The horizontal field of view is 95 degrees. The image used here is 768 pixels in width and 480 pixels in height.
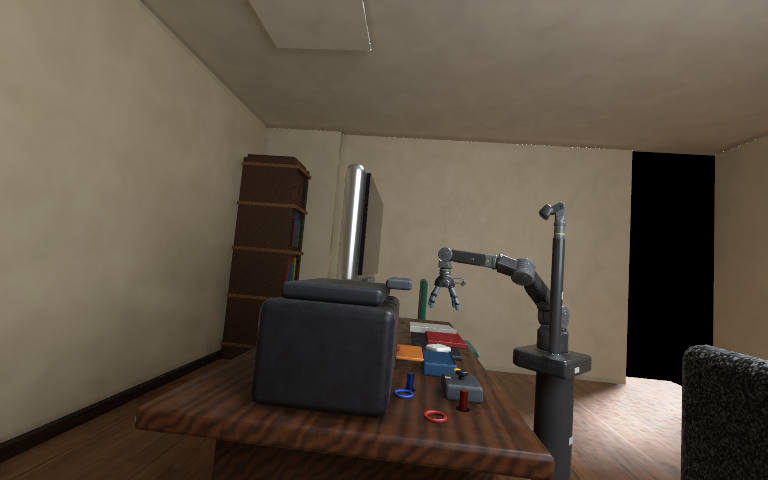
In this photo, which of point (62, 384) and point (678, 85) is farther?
point (678, 85)

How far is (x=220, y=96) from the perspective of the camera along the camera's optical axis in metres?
3.660

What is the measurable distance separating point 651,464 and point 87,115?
4.368m

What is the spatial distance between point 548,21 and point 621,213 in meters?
3.019

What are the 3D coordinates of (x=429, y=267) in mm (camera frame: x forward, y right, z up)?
(4579, 595, -360)

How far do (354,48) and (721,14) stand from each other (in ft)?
8.145

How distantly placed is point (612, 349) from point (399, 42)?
14.041ft

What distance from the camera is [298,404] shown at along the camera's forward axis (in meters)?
0.930

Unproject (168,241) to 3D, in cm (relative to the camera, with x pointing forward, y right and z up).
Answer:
(304.5, -187.4, -1.3)

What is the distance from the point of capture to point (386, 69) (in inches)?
125.14

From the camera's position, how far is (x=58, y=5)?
1991mm

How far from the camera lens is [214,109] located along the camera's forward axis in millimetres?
3572

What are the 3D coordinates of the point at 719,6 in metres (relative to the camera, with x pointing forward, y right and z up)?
(2.179, 2.089, 1.454)

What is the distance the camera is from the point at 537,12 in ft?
7.715

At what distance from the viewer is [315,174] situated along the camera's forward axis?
15.383 feet

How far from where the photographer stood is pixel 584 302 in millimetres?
4407

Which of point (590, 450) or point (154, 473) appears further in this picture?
point (590, 450)

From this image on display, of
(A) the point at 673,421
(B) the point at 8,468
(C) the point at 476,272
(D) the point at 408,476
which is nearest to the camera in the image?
(D) the point at 408,476

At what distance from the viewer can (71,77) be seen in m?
2.096

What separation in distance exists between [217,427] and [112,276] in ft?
7.342

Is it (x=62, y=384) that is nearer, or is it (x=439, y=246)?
(x=62, y=384)

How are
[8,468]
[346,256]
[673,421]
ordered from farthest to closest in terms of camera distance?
[673,421] > [8,468] > [346,256]

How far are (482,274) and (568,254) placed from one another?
1.115m
